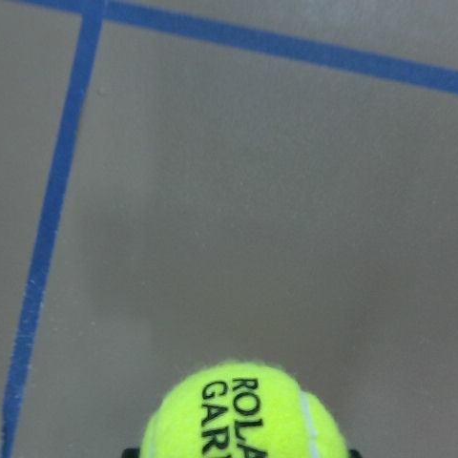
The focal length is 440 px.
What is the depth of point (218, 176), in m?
0.21
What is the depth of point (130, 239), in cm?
21.7
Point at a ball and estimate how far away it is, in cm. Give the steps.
Position in the image: (237, 409)
Endpoints: (157, 409), (326, 409)
Size in pixels = 326 - 157 = 169 px
True size ≈ 4.8 cm
Depth = focal length · true size / size in pixels = 440 · 4.8 / 169 = 12.5 cm
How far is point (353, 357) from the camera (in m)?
0.21
